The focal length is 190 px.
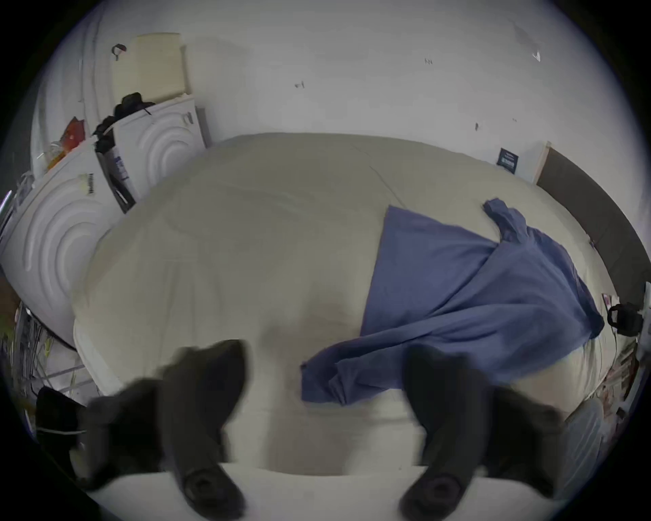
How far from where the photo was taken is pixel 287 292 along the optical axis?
227 millimetres

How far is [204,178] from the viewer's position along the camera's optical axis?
1.560ft

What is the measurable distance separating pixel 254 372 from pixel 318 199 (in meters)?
0.31

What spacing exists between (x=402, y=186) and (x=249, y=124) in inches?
38.95

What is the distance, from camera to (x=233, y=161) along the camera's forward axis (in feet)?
1.83

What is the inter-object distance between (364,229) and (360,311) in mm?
141

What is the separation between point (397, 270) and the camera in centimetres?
24.4

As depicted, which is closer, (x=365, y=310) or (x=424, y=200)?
(x=365, y=310)

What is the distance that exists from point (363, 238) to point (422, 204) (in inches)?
7.03

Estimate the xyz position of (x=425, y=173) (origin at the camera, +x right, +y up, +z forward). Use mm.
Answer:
(291, 257, 479)

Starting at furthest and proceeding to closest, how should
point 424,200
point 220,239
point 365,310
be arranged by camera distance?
point 424,200 > point 220,239 > point 365,310

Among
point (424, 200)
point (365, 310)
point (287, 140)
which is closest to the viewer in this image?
point (365, 310)

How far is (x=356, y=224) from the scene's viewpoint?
30.7 cm

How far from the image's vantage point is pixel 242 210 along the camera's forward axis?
13.50 inches

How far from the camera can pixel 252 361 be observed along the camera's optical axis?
0.17 meters

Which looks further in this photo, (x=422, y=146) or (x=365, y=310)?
(x=422, y=146)

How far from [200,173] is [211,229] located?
389mm

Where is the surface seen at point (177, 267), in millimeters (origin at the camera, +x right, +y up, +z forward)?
(-241, -9, 251)

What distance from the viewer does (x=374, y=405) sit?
0.474 ft

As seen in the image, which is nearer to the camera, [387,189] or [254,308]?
[254,308]

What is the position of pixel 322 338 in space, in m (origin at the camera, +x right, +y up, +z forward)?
(-0.004, -0.081, 0.191)

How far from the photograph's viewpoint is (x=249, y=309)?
21.3 centimetres
